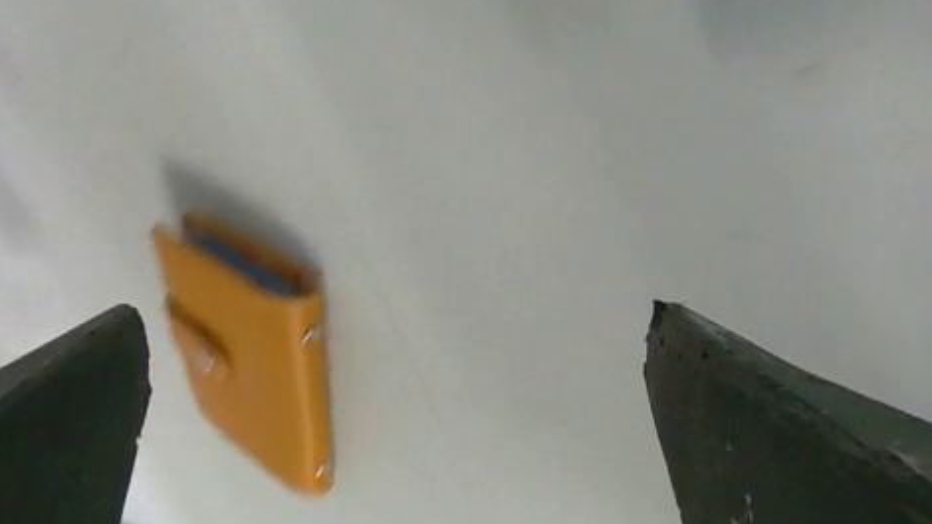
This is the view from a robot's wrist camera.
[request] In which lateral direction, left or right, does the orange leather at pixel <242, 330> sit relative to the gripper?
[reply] left
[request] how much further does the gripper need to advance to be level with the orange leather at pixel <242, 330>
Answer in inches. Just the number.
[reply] 3.3
